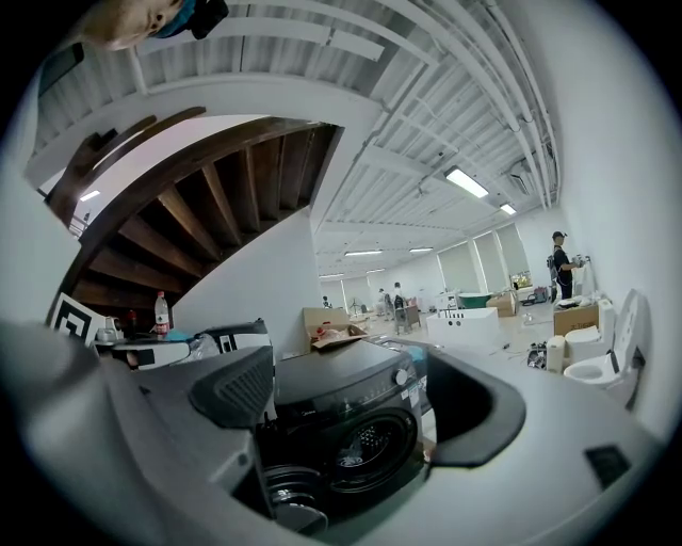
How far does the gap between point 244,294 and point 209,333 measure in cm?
64.0

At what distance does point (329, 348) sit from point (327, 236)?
8.804 feet

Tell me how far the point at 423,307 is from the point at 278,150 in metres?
6.325

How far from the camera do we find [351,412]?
1.552 feet

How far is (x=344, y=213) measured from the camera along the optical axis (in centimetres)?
274.6

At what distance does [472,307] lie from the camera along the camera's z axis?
14.475 feet

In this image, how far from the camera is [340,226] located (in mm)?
2999

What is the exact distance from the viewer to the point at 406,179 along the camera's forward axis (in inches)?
78.82

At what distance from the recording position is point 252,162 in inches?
35.26

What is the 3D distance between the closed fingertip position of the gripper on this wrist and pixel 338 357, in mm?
807

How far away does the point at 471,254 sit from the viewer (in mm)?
4649

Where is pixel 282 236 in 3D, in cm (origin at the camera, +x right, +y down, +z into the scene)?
(-77.2, -45.4, 191.1)

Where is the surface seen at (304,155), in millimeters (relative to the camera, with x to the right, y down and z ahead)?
(-342, -990, 1161)

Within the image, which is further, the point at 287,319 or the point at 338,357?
the point at 287,319

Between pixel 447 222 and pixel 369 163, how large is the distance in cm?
338.7

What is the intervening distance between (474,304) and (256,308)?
591.5cm

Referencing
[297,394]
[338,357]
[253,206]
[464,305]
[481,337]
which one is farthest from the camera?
[464,305]

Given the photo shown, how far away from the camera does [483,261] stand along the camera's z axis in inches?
178.99

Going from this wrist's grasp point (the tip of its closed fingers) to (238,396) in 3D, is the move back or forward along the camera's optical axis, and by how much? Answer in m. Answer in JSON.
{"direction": "back", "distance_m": 0.057}

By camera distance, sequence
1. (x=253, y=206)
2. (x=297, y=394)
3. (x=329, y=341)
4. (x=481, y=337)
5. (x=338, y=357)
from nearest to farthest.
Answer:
1. (x=297, y=394)
2. (x=338, y=357)
3. (x=329, y=341)
4. (x=253, y=206)
5. (x=481, y=337)

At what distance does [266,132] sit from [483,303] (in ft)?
20.047

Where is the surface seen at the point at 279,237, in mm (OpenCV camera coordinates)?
(-804, -436, 1886)

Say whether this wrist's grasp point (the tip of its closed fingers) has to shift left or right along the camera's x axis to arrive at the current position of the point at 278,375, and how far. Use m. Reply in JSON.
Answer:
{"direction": "left", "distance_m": 0.309}

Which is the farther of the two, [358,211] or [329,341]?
[358,211]

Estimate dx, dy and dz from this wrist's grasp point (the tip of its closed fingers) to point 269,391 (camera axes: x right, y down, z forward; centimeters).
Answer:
(-3.6, 1.5, -3.2)

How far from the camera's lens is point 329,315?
191.1cm
